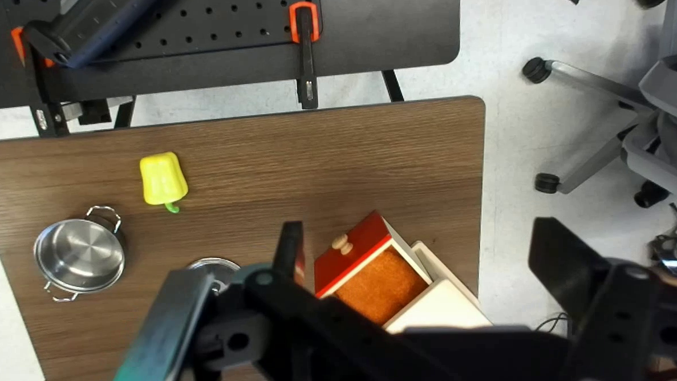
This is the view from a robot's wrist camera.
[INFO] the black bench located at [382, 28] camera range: 49.5 cm.
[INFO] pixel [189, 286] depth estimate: 10.8 cm.
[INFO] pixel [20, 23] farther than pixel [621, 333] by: 37.3 cm.
